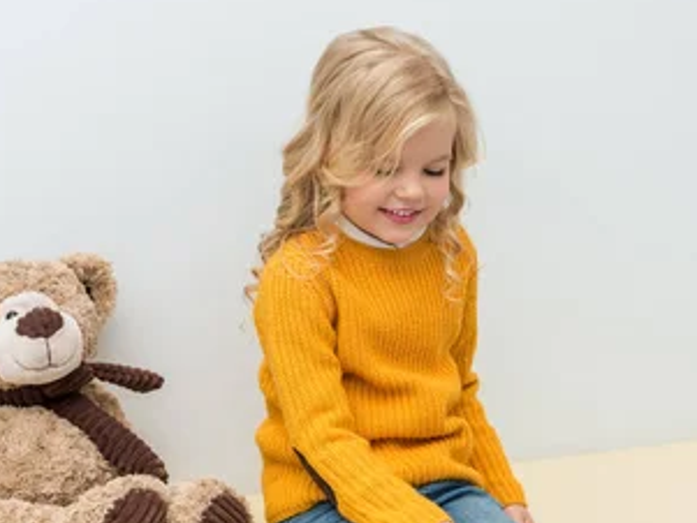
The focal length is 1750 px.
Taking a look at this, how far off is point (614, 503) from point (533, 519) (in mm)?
151

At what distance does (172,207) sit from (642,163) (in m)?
0.73

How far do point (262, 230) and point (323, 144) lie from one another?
0.33 meters

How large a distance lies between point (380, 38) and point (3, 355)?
593 millimetres

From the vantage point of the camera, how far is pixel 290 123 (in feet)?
7.77

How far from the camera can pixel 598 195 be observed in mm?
2586

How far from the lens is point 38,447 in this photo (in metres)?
2.17

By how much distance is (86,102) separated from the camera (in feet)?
7.44

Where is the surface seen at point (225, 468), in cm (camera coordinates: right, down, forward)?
(-17, 28, 241)

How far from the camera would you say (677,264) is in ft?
8.73

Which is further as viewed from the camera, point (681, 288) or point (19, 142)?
point (681, 288)

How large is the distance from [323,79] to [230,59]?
27 cm

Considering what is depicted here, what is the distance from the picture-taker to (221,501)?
2054 mm

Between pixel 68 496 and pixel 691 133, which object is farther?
pixel 691 133

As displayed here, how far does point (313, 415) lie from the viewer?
2.01 meters

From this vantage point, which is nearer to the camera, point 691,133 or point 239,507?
point 239,507

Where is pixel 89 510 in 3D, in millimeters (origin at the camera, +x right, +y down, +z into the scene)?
(-298, 287, 2031)

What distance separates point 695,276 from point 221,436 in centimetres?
79

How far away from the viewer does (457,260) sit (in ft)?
7.14

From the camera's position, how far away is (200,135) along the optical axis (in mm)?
2328

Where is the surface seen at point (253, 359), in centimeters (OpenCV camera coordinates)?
(-13, 13, 240)
